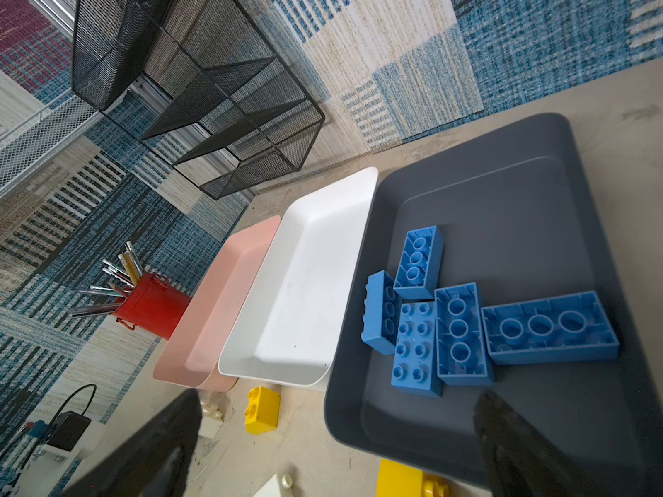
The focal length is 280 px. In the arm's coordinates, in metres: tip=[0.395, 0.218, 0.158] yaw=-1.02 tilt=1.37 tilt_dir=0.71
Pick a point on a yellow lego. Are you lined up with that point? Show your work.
Yellow lego: pixel (262, 413)
Where the gripper would land if lowered straight down: (449, 470)
Gap right in the image ≈ -0.178 m
Gap up in the image ≈ 0.068 m
Image right, in the arm's axes = (cos(yaw), sin(yaw)) = (cos(-1.02), sin(-1.02)) = (0.523, -0.852)
Image up, in the arm's axes = (-sin(yaw), cos(yaw)) = (0.852, 0.523)
Move = gap right × image right + gap up × image up = -0.178 × (0.523, -0.852) + 0.068 × (0.852, 0.523) = (-0.035, 0.187) m
New position = tip + move = (0.395, 0.218) + (-0.035, 0.187) = (0.360, 0.405) m
Length of the move = √((-0.035)² + 0.187²) = 0.190 m
Lined up (within 0.02 m)? 0.190 ≥ 0.02, so no
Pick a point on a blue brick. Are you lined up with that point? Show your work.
Blue brick: pixel (560, 328)
Where the gripper would land if lowered straight down: (449, 470)
Gap right in the image ≈ 0.083 m
Gap up in the image ≈ 0.056 m
Image right, in the arm's axes = (cos(yaw), sin(yaw)) = (cos(-1.02), sin(-1.02)) = (0.523, -0.852)
Image up, in the arm's axes = (-sin(yaw), cos(yaw)) = (0.852, 0.523)
Move = gap right × image right + gap up × image up = 0.083 × (0.523, -0.852) + 0.056 × (0.852, 0.523) = (0.091, -0.041) m
New position = tip + move = (0.395, 0.218) + (0.091, -0.041) = (0.486, 0.177) m
Length of the move = √(0.091² + (-0.041)²) = 0.100 m
Lined up (within 0.02 m)? 0.100 ≥ 0.02, so no
